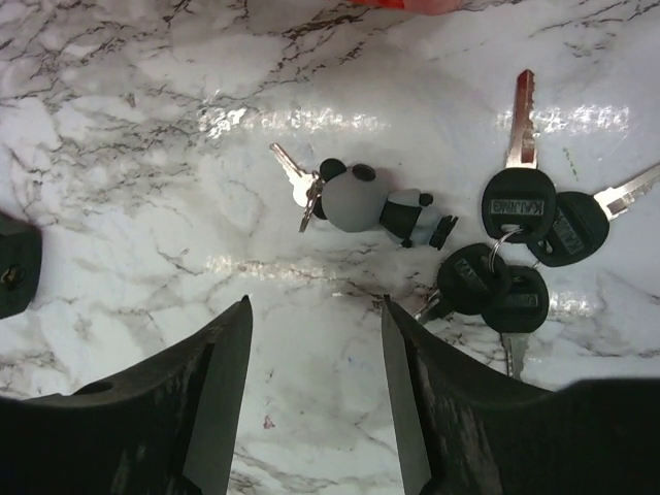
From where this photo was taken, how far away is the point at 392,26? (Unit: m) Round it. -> 0.16 meters
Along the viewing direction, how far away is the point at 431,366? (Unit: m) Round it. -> 0.08 meters
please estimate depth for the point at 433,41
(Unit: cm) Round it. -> 16 centimeters
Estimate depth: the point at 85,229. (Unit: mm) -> 229 millimeters
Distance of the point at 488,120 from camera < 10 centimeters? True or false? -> False
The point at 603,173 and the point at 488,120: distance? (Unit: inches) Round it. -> 2 inches
